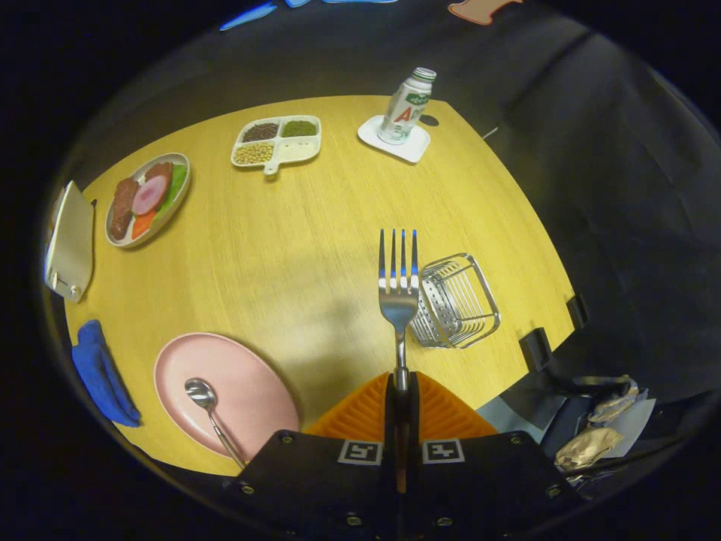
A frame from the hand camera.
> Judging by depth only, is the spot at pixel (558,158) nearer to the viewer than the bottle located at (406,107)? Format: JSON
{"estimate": false}
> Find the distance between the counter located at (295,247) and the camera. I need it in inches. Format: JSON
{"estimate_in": 10.0}
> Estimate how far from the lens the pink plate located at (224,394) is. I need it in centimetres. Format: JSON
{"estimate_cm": 18.8}
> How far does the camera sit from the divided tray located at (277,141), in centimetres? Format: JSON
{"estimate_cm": 28.6}
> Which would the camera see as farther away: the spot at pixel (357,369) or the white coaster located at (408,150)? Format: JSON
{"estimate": "white coaster located at (408,150)"}
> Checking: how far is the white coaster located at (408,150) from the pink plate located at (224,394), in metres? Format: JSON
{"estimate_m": 0.429}
